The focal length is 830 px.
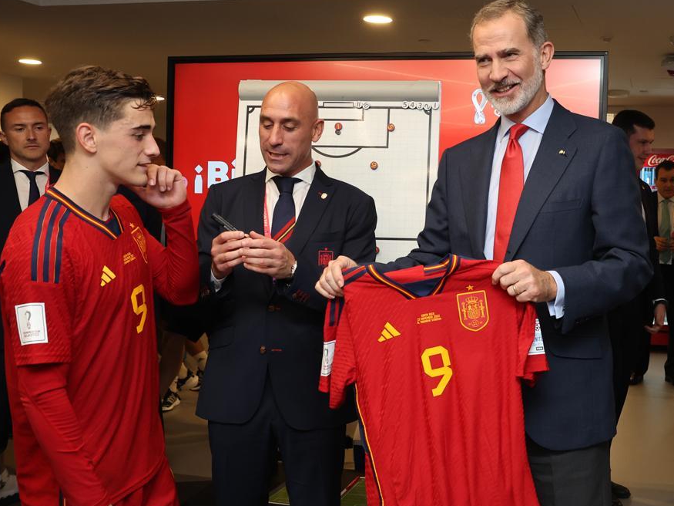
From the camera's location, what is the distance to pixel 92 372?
198cm

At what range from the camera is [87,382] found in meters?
1.97

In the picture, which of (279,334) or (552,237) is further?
(279,334)

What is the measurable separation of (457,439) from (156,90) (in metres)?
9.48

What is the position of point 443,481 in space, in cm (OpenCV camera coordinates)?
(26, 56, 204)

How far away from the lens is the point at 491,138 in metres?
2.21

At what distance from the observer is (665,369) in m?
7.54

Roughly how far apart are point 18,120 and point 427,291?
7.93 feet

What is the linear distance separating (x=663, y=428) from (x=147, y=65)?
6110 mm

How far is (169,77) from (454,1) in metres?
2.44

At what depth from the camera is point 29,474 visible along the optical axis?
2.13 metres

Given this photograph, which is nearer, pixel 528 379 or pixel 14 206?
pixel 528 379

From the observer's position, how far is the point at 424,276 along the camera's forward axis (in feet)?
6.76

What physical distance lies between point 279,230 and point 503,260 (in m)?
0.79

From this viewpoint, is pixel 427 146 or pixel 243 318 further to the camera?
pixel 427 146

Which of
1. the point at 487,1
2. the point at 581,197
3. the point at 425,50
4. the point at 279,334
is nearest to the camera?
the point at 581,197

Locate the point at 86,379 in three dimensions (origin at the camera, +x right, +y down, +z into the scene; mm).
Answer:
(-586, 295, 1970)

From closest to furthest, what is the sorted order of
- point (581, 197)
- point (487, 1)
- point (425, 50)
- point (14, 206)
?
1. point (581, 197)
2. point (14, 206)
3. point (487, 1)
4. point (425, 50)

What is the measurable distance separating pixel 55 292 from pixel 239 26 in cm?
521

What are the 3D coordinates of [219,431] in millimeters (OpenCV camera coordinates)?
(-347, 529, 2478)

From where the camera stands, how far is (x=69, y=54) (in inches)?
324

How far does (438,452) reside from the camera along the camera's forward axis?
2043 millimetres

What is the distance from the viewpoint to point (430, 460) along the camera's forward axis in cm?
206
